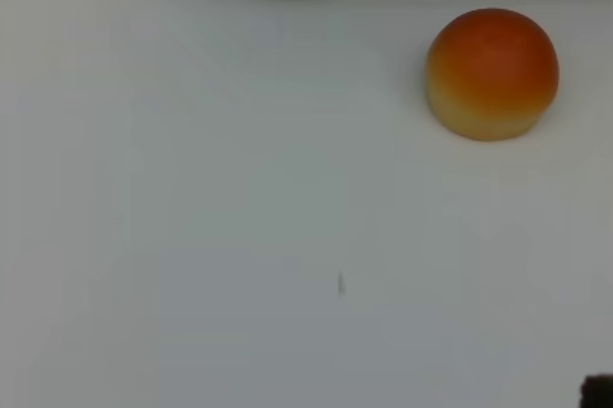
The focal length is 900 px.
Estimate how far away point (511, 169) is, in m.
0.46
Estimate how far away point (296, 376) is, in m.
0.39
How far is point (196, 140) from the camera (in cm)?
46.5
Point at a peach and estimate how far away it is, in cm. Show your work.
Pixel: (492, 73)
Endpoints: (425, 74), (558, 74)
Size in the image = 558 − 425 = 133 px
Physical size ≈ 6.5 cm
Depth = focal length × physical size / size in the image = 900 × 6.5 / 133 = 44.0 cm
